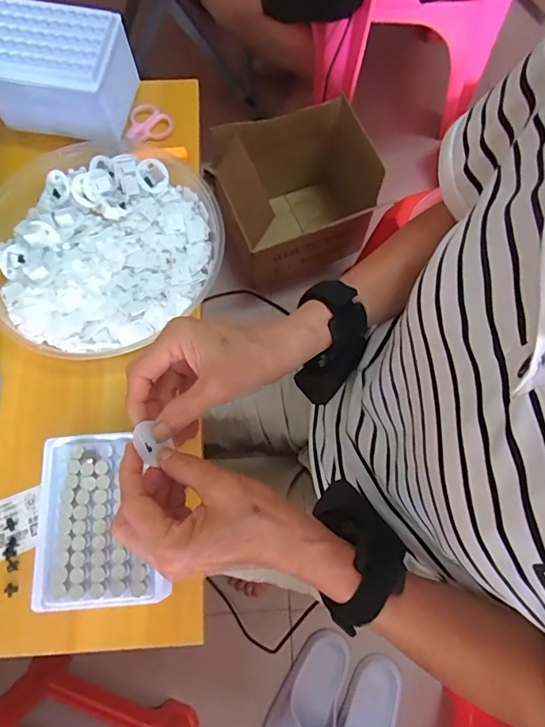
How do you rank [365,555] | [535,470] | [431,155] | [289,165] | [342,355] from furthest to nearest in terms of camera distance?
[431,155] > [289,165] > [342,355] > [365,555] > [535,470]

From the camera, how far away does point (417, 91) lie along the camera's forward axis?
1274 mm

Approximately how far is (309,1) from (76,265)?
684 mm

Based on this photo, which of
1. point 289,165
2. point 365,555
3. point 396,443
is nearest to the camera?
point 365,555

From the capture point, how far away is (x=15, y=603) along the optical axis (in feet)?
1.23

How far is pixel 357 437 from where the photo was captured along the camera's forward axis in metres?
0.38

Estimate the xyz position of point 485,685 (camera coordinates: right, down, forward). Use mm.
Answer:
(123, 186, 266)

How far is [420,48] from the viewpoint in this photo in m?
1.20

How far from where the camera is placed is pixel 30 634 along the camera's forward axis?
0.37 metres

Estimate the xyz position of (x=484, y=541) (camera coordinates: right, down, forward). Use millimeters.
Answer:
(104, 88, 227)

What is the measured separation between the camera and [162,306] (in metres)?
0.44

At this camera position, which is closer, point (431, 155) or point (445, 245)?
point (445, 245)

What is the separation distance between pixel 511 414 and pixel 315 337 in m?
0.15

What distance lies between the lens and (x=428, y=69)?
49.28 inches

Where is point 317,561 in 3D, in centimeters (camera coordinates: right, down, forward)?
(2.6, 11.7, 27.3)

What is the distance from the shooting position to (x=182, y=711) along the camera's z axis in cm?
76.7

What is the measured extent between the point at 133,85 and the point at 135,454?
440mm

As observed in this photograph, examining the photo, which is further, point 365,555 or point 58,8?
point 58,8

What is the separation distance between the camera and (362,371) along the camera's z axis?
388 millimetres

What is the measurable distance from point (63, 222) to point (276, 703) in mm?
789

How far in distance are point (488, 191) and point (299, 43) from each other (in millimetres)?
840

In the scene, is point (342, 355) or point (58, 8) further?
point (58, 8)

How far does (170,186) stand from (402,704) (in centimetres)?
87.3
